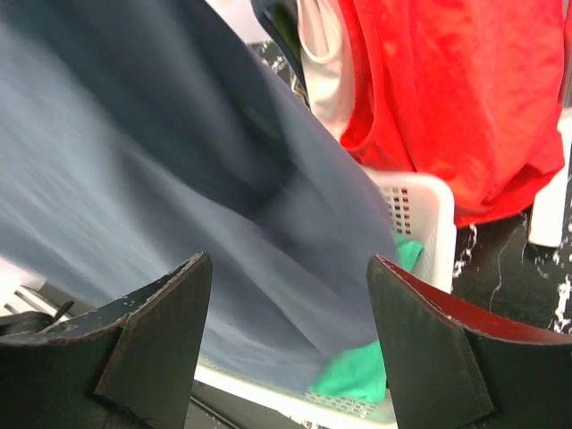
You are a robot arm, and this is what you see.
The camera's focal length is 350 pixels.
Pixel (531,307) vs pixel (501,46): is the first one farther from the camera?
=> Yes
depth from camera for pixel (369,273)
Answer in metres. Answer in a sentence.
=> The scene depth at pixel (369,273) is 0.15 metres.
From the camera, how far is pixel (45,89) (metres)? Answer in a sentence.
=> The camera's distance to pixel (45,89) comes out to 0.13 metres.
Please tell me the depth of pixel (544,174) as seen from the camera. Answer in metres. Answer in a sentence.
=> The distance from the camera to pixel (544,174) is 0.40 metres.
Give me the depth of pixel (523,98). Answer in metres. Answer in a sentence.
=> The camera sees pixel (523,98) at a depth of 0.35 metres.
distance from camera to pixel (206,412) (metres)? Answer in a sentence.
=> Relative to the camera, pixel (206,412) sits at a depth of 0.45 metres.
How much is the distance from pixel (501,46) to pixel (369,273) (metres)? Answer in a sentence.
=> The 3D distance between pixel (501,46) and pixel (369,273) comes to 0.30 metres.
